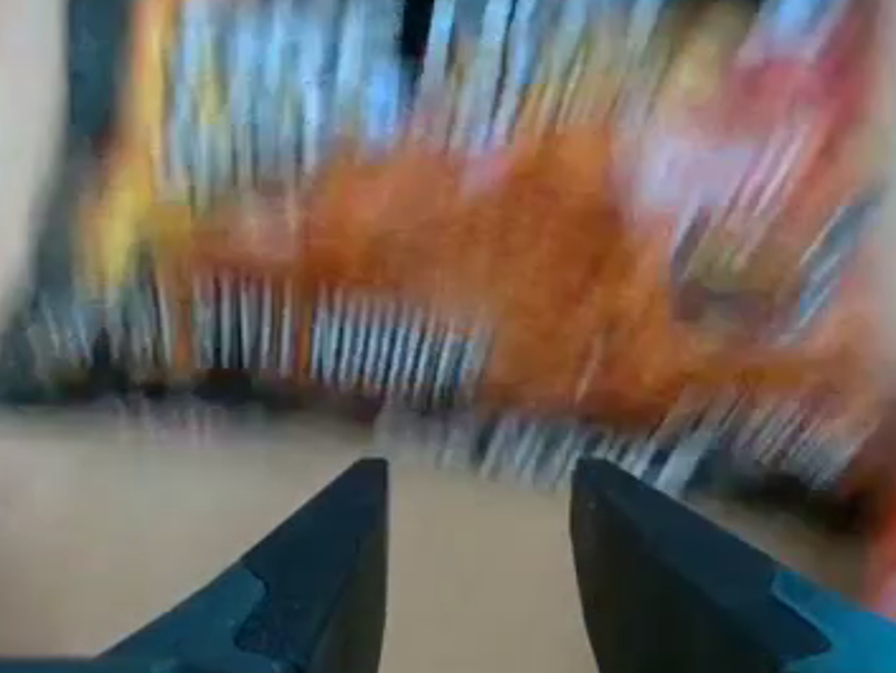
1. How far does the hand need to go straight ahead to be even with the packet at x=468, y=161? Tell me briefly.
Estimated 2.7cm.
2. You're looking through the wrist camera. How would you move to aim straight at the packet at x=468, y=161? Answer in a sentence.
That's 0.0cm to the left and 3.9cm up.
